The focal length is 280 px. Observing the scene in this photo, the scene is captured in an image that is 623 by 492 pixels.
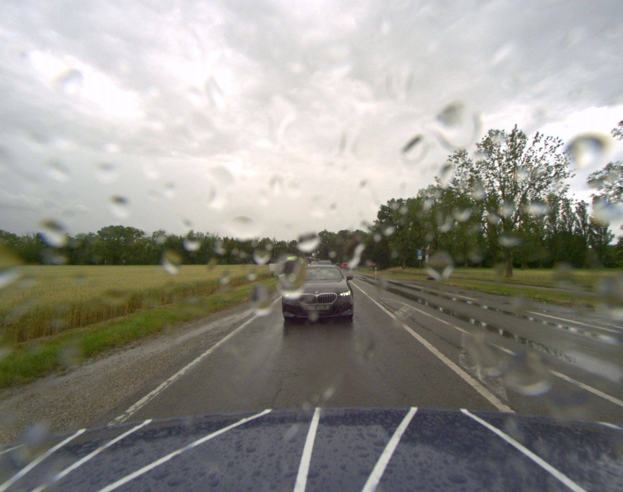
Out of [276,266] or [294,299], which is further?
[276,266]

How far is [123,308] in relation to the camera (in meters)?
10.3

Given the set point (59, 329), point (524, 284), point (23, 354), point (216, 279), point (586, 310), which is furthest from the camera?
point (524, 284)

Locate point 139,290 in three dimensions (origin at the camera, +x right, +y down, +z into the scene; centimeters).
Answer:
(-736, 193, 1229)

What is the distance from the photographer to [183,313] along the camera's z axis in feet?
29.4

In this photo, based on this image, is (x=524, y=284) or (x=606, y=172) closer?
(x=606, y=172)

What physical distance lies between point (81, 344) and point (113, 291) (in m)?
6.14

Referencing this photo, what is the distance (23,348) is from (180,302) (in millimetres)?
7272

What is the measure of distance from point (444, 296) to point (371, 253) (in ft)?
188

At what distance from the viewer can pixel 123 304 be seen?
10182 mm

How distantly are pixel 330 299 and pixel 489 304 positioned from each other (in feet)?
26.3

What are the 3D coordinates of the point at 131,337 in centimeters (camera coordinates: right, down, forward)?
(-408, 210, 643)

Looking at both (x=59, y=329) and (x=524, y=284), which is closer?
(x=59, y=329)

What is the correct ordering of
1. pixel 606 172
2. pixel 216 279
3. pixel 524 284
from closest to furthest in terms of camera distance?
pixel 606 172
pixel 216 279
pixel 524 284

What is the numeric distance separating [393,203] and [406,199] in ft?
8.31

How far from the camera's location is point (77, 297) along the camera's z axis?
955 centimetres

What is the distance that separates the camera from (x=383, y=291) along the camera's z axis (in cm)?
1560

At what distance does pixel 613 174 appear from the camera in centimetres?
1365

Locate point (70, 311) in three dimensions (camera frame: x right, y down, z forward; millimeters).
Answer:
(-7153, 1960, 8517)

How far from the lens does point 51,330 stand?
764cm

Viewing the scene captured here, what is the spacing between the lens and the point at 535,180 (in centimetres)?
2336

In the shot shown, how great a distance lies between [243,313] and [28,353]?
523cm

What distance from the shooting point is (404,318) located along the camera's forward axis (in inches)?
311
